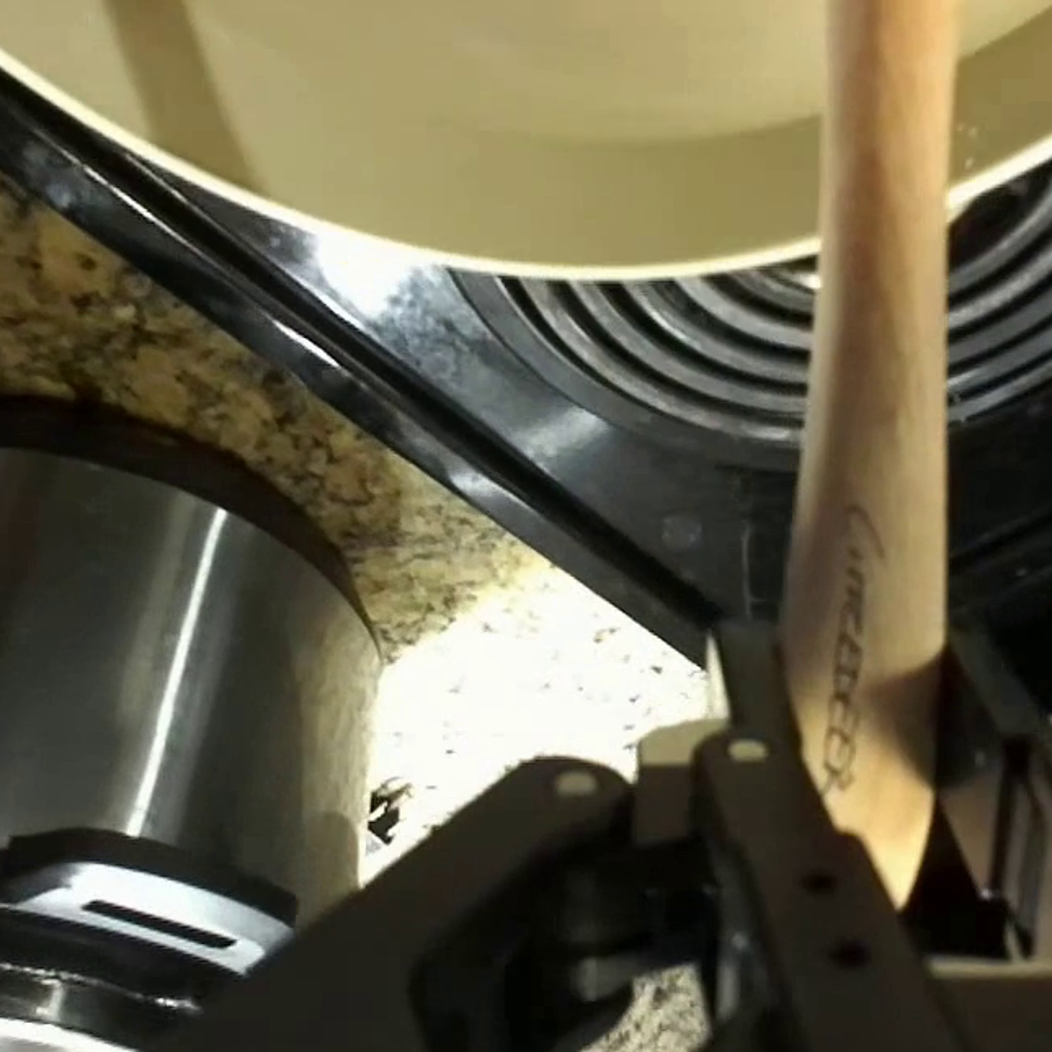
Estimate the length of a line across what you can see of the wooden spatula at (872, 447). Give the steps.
Actual size ≈ 1.9 cm
Edges: (804, 445), (946, 451)
Size in pixels = √((946 - 804)² + (451 - 445)²) = 142 px
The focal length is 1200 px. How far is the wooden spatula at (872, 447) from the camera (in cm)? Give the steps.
Depth = focal length · actual size / size in pixels = 1200 · 1.9 / 142 = 16.1 cm
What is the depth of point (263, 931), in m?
0.318
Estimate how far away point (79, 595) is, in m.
0.356
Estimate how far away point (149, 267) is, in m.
0.305
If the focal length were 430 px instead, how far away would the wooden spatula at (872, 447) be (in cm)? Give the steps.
Depth = focal length · actual size / size in pixels = 430 · 1.9 / 142 = 5.8 cm
